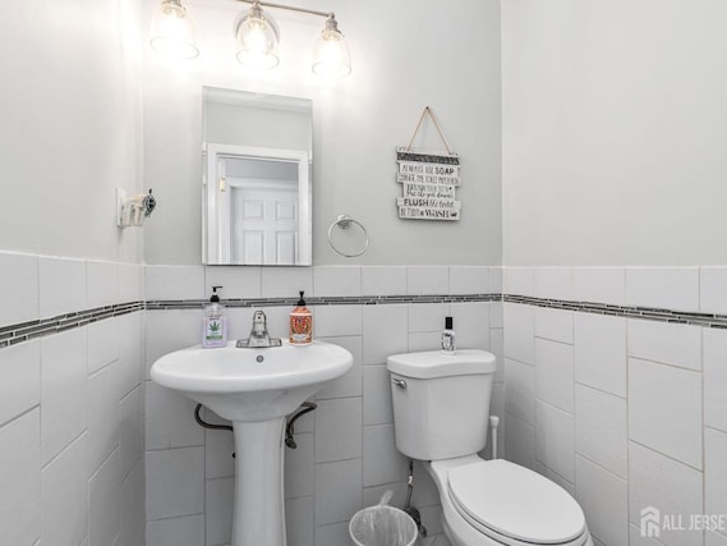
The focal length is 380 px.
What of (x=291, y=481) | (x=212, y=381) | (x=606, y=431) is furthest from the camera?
(x=291, y=481)

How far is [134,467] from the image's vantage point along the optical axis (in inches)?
49.3

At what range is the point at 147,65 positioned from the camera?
1.34 metres

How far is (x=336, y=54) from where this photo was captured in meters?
1.42

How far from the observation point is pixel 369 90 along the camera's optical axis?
155cm

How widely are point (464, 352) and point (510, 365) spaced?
0.27 m

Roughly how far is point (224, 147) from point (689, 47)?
1.43 meters

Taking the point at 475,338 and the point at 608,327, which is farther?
the point at 475,338

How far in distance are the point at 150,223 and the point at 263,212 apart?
0.39 metres

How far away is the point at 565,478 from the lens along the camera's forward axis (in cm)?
136

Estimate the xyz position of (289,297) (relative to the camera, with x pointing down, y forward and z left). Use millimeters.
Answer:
(93, 1453, 284)

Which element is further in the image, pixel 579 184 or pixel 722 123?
pixel 579 184

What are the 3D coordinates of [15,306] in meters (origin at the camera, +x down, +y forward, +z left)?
(0.05, 0.63, 0.57)

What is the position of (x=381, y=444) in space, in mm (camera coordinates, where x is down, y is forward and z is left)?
(697, 1541, -73)

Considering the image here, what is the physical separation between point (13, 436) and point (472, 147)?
1.71m

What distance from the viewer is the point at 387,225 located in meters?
1.57

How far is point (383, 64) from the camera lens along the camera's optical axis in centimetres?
157

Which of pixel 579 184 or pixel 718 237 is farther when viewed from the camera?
pixel 579 184

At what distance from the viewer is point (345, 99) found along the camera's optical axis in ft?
4.99

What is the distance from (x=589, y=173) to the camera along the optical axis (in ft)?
4.22

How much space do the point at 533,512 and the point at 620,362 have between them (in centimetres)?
52

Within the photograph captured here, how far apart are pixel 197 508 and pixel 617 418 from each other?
145cm

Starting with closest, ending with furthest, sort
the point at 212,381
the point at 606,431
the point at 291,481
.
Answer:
the point at 212,381, the point at 606,431, the point at 291,481
